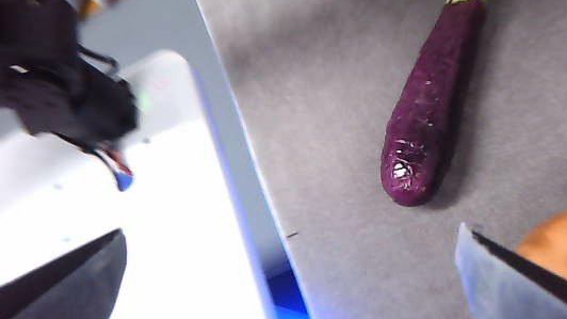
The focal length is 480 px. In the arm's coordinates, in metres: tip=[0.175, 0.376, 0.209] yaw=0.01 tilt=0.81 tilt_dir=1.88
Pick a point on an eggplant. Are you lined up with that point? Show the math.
Eggplant: at (431, 101)
Going straight down, the gripper lands at: (386, 300)
Offset right in the picture ~ 0.041 m
Offset up in the picture ~ 0.116 m
Picture right, in the arm's axes = (cos(yaw), sin(yaw)) = (cos(0.01), sin(0.01)) = (1.000, 0.010)
Picture up, in the arm's axes = (-sin(yaw), cos(yaw)) = (-0.010, 1.000)
Move = offset right * picture right + offset up * picture up = 0.041 * (1.000, 0.010) + 0.116 * (-0.010, 1.000) = (0.040, 0.116) m
New position = tip + move = (0.175, 0.376) + (0.040, 0.116) = (0.215, 0.492) m
Length of the move = sqrt(0.040**2 + 0.116**2) = 0.123 m
Lined up (within 0.02 m)? 0.123 >= 0.02, so no
